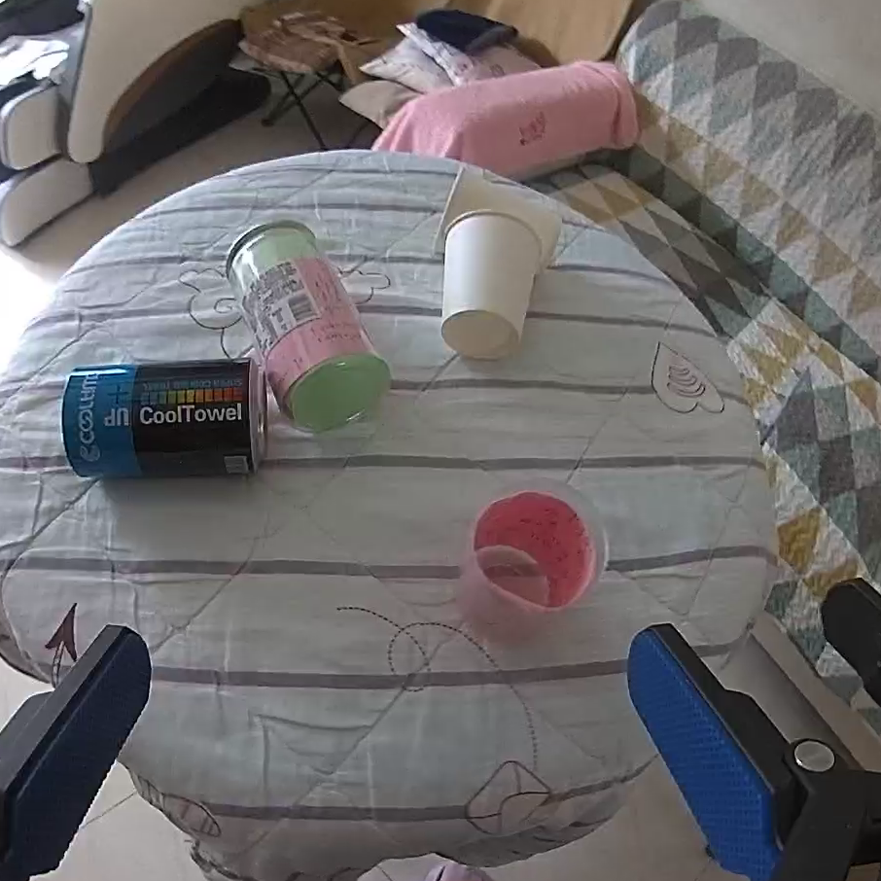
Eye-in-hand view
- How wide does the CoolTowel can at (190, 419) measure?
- 6.1 centimeters
